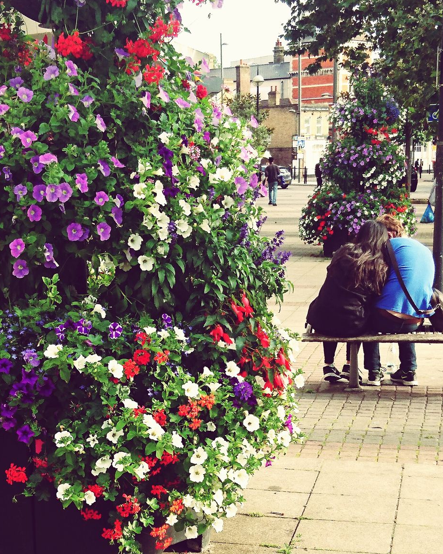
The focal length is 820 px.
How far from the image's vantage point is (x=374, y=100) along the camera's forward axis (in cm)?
1390

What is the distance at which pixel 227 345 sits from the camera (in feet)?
11.3

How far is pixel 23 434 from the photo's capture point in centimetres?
316

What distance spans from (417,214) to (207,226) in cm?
2462

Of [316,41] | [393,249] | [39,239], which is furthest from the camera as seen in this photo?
[316,41]

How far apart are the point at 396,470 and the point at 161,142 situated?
241 cm

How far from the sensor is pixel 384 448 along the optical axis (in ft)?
16.8

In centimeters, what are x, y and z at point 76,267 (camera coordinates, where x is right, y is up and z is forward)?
(-62, 4, 349)

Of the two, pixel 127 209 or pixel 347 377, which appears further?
pixel 347 377

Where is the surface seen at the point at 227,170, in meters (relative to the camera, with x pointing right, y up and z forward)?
(0.03, 0.46, 3.50)

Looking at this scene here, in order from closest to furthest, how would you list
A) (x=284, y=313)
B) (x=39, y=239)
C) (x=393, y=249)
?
(x=39, y=239) → (x=393, y=249) → (x=284, y=313)

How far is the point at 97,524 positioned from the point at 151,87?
5.96 feet

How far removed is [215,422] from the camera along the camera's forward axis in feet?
11.3

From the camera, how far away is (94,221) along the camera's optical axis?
3.25 metres

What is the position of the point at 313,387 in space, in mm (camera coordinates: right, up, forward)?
(734, -887, 6656)

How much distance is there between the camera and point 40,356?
316 centimetres

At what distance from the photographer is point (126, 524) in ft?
10.8

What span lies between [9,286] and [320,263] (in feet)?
36.6

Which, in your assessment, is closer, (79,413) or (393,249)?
(79,413)

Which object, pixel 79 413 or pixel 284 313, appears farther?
pixel 284 313

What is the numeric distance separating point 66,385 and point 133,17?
1539 millimetres

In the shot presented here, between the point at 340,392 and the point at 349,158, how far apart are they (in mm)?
7971

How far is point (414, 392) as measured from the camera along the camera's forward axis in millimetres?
6477
